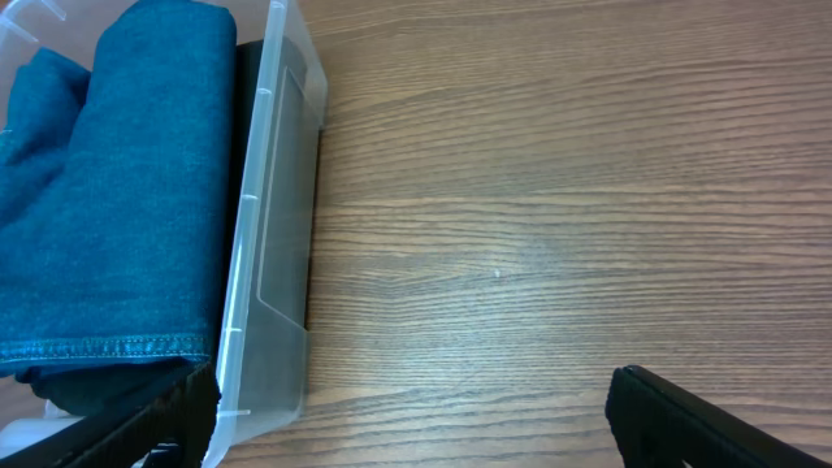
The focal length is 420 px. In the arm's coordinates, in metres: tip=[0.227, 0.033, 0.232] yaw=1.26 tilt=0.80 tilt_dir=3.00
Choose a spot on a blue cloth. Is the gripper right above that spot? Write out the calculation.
Blue cloth: pixel (113, 143)
Going straight down, the gripper lands at: (466, 389)
Error right in the image ~ -0.232 m
Error up in the image ~ 0.157 m
Image right, in the arm's axes = (cos(yaw), sin(yaw)) = (cos(1.26), sin(1.26)) = (0.306, 0.952)
Image up, in the arm's axes = (-sin(yaw), cos(yaw)) = (-0.952, 0.306)
Move = error right * image right + error up * image up = -0.232 * (0.306, 0.952) + 0.157 * (-0.952, 0.306) = (-0.220, -0.173) m
New position = tip + move = (0.227, 0.033) + (-0.220, -0.173) = (0.007, -0.140) m
Distance to move = sqrt((-0.220)**2 + (-0.173)**2) = 0.280 m
Lined up (within 0.02 m)? 0.280 >= 0.02, so no
